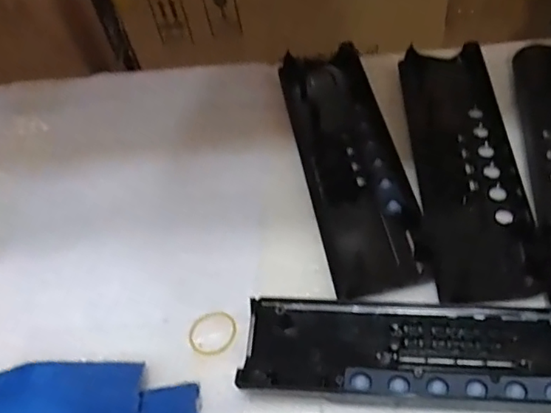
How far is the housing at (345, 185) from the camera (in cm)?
43.2
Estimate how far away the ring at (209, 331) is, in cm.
36.3
